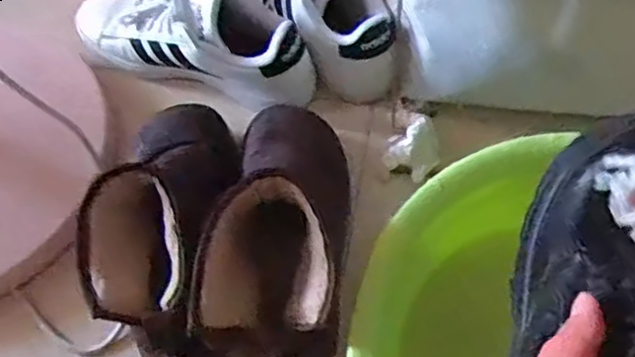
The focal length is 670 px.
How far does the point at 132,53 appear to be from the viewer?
0.726m

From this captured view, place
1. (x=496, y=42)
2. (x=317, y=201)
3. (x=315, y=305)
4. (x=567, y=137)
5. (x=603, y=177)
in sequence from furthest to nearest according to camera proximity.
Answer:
(x=317, y=201)
(x=496, y=42)
(x=567, y=137)
(x=315, y=305)
(x=603, y=177)

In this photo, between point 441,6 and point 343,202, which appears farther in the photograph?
point 343,202

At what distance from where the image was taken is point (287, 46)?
2.161 feet

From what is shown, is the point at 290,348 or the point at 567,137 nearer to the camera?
the point at 567,137

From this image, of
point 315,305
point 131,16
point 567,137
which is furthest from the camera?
point 131,16

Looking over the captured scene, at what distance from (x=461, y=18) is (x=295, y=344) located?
323 mm

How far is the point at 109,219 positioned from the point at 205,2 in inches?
10.95

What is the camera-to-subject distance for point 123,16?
0.717 metres

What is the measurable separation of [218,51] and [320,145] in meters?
0.143

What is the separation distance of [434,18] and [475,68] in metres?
0.061

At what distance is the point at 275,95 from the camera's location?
2.358 ft

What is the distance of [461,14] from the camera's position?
0.570 m

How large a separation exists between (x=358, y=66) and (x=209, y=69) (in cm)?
15.6

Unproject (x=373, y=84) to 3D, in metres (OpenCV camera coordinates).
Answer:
(0.060, -0.101, 0.707)

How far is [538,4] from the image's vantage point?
20.06 inches

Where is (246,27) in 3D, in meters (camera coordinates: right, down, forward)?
(-0.074, -0.157, 0.691)

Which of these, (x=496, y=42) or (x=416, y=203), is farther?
(x=496, y=42)

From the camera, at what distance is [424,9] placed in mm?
615

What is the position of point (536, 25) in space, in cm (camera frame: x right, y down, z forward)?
(17.6, -12.3, 52.5)

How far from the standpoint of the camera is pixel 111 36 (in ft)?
2.387

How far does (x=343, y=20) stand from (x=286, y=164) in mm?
196

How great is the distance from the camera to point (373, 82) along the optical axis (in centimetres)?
70.6
